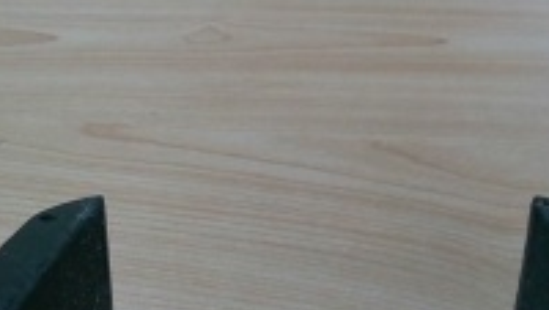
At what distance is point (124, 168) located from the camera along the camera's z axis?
9.02 inches

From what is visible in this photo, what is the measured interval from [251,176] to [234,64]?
6.1 cm

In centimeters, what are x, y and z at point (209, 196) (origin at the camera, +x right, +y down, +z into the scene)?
(-2.4, 1.5, 21.7)

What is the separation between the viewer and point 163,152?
0.232 metres

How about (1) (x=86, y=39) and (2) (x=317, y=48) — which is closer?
(2) (x=317, y=48)

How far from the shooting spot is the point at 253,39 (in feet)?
0.873

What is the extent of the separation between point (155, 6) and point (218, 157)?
10.1 centimetres

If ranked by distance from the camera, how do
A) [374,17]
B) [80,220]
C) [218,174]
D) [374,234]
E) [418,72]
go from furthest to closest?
1. [374,17]
2. [418,72]
3. [218,174]
4. [374,234]
5. [80,220]

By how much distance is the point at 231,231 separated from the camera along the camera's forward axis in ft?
0.675

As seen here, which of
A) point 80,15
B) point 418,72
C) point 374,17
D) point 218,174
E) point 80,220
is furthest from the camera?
point 80,15

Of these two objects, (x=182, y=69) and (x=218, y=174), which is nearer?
(x=218, y=174)

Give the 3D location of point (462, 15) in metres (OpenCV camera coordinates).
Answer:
(0.081, -0.060, 0.262)

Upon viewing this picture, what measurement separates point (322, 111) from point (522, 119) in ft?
0.244

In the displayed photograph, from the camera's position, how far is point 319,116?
23.5cm

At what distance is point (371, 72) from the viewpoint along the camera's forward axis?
0.247m

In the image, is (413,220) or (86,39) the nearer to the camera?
(413,220)

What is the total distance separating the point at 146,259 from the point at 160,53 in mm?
104

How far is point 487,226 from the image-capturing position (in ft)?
0.648

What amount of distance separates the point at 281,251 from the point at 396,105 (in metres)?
0.077

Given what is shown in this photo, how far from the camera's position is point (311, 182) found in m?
0.216

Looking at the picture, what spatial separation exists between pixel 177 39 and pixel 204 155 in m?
0.070

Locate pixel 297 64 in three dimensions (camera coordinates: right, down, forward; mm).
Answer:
(10, -38, 254)

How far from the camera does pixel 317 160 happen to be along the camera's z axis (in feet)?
0.728
